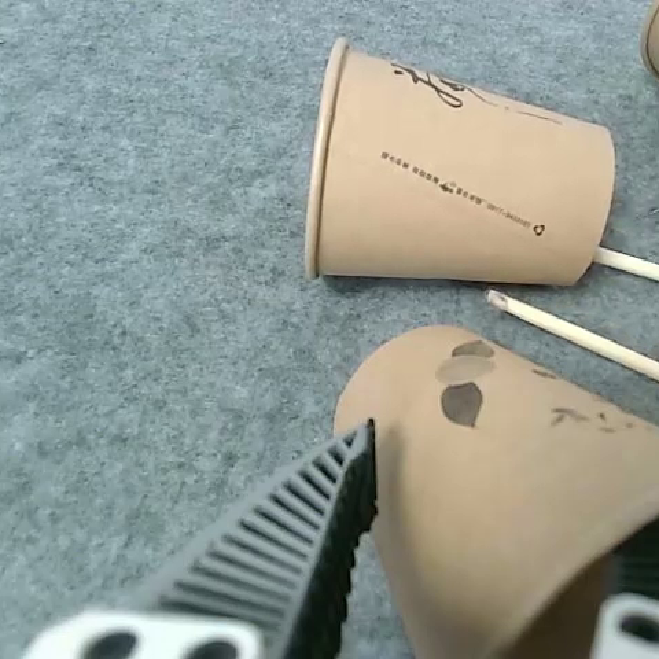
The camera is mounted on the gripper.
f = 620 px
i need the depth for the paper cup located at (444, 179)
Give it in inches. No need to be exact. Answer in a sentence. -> Along the camera's viewing axis, the paper cup located at (444, 179) is 7 inches out.
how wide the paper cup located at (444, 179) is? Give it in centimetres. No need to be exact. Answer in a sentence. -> Side to side, the width of the paper cup located at (444, 179) is about 6 centimetres.
